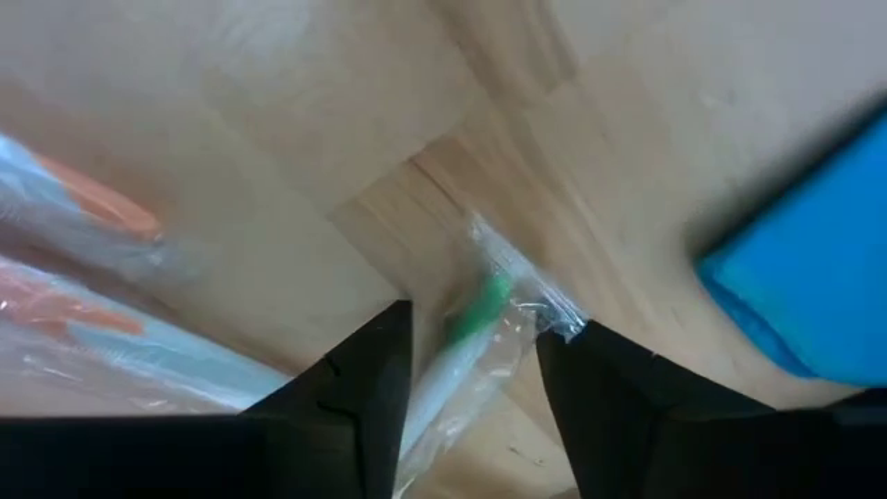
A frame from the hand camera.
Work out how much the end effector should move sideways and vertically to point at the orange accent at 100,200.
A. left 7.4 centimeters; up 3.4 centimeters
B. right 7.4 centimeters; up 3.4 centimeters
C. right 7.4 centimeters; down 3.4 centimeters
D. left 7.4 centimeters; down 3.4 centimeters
A
